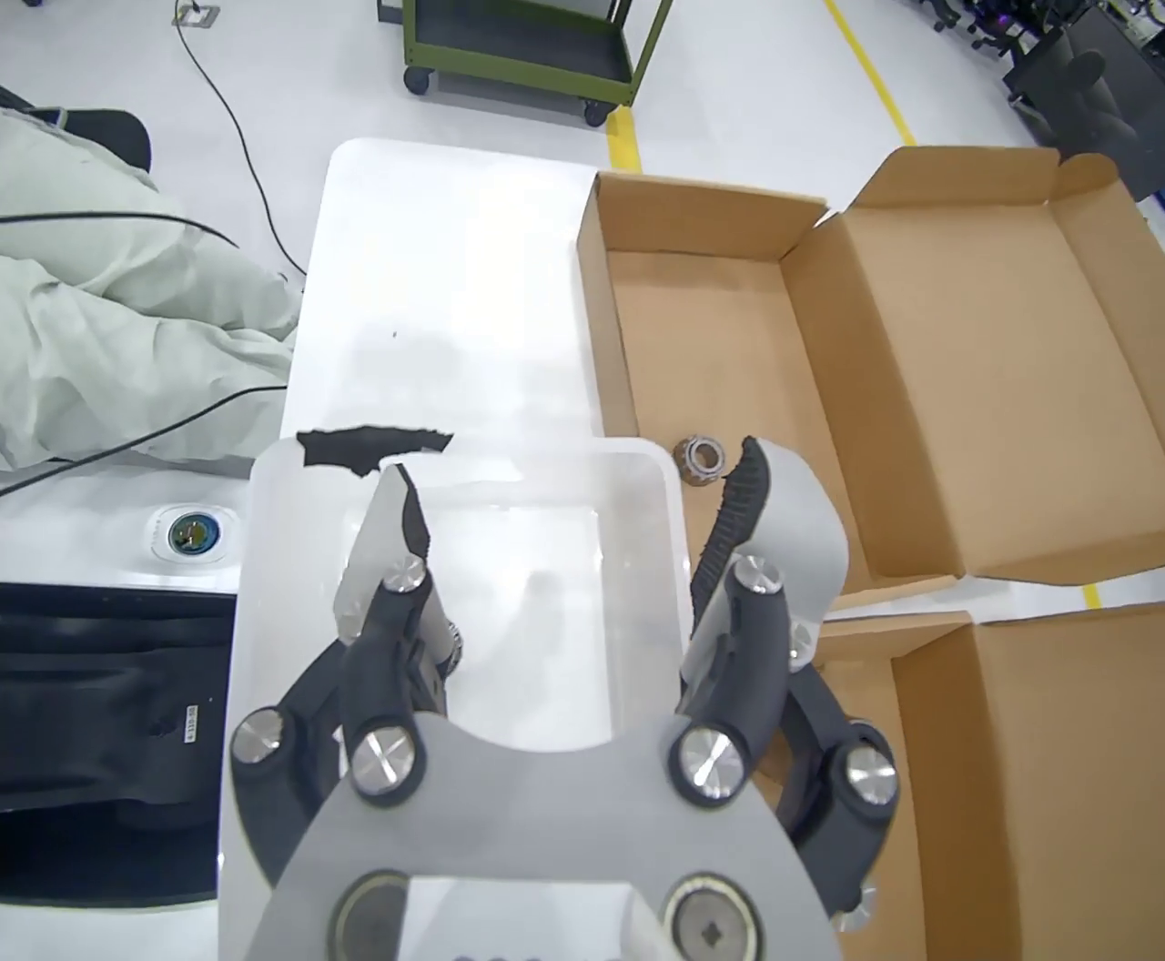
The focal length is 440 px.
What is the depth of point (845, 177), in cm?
145.7
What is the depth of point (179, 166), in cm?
95.2
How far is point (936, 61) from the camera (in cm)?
201.8
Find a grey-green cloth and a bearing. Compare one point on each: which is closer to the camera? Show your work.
Grey-green cloth: at (111, 300), depth ≈ 42.8 cm
Bearing: at (699, 458), depth ≈ 32.4 cm
Depths: 32.4 < 42.8
Closer to the camera: bearing
